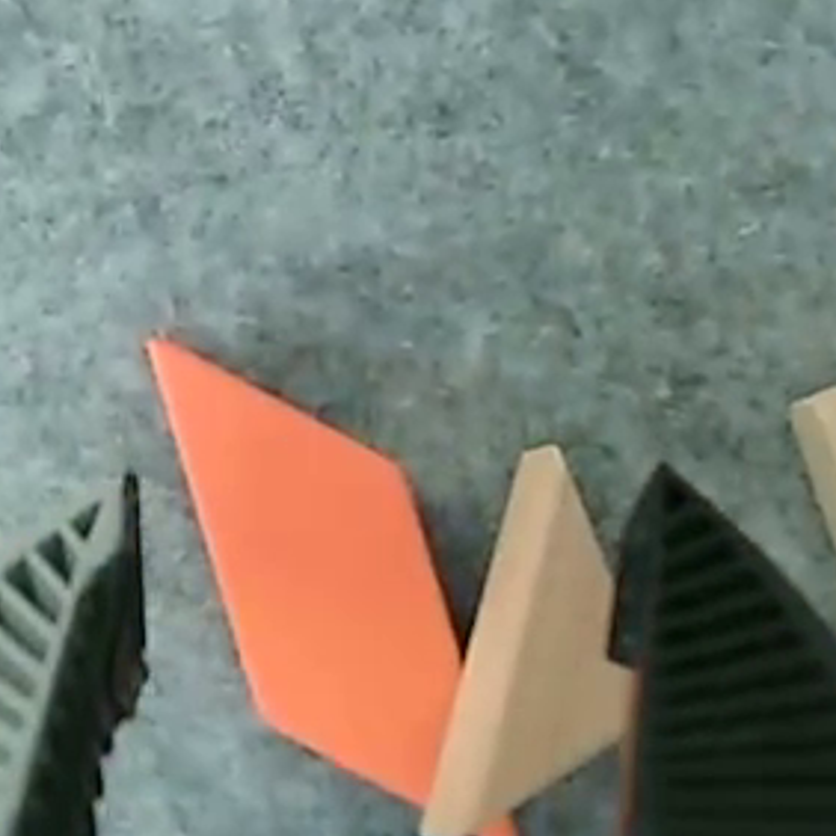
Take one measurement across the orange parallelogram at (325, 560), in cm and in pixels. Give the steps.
Physical span ≈ 2.5 cm
Endpoints: (220, 592), (421, 532)
Apparent span = √((421 - 220)² + (592 - 532)²) = 210 px
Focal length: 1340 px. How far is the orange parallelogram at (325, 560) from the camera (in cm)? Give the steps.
Distance from the camera = focal length · physical span / apparent span = 1340 · 2.5 / 210 = 16.0 cm
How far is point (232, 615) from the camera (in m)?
0.16
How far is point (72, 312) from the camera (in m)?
0.17
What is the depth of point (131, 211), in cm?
17.2
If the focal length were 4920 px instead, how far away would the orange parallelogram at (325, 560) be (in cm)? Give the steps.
Distance from the camera = focal length · physical span / apparent span = 4920 · 2.5 / 210 = 58.6 cm
